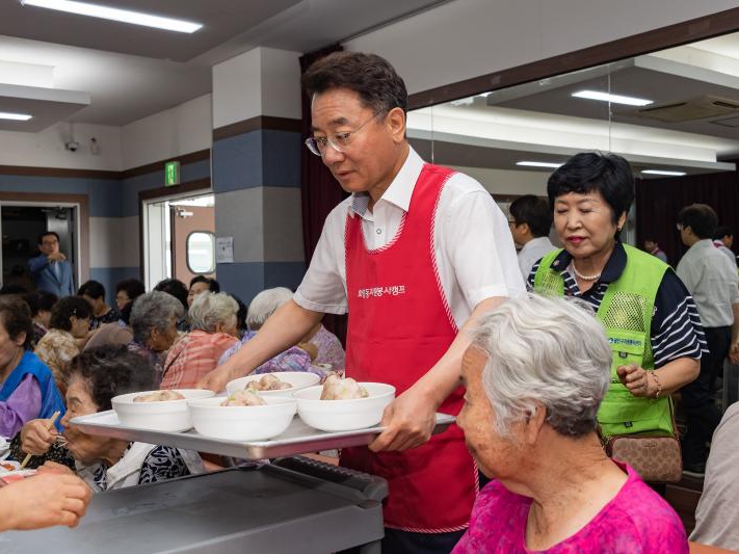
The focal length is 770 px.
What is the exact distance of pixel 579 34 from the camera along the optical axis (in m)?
4.12

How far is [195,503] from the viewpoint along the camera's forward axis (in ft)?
4.14

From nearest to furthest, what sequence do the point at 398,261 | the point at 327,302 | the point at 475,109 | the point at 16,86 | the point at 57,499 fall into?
the point at 57,499 → the point at 398,261 → the point at 327,302 → the point at 475,109 → the point at 16,86

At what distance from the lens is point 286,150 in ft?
20.4

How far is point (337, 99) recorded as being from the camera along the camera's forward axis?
5.00ft

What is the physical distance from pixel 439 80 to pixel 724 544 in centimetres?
408

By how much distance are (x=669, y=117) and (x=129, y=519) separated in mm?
3450

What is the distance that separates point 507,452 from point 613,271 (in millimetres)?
1225

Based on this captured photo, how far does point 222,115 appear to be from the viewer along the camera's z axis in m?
6.53

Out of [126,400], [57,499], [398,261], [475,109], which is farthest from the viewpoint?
[475,109]

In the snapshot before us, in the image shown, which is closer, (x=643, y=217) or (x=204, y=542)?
(x=204, y=542)

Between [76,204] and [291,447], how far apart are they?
9.16m

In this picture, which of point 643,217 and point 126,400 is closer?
point 126,400

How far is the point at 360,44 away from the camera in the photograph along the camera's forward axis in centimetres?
579

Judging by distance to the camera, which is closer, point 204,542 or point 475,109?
point 204,542

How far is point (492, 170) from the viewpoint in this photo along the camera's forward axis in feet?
15.7

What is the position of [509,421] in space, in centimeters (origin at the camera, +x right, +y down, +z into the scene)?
(20, 21, 111)

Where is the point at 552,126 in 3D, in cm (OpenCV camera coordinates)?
(101, -84, 430)

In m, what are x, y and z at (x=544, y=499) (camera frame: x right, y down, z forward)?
(0.26, 0.33, 1.14)

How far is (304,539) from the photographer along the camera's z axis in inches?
46.7

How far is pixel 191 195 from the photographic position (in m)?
8.43

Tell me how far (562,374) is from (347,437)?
1.09 feet

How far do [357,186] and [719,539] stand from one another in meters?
0.94
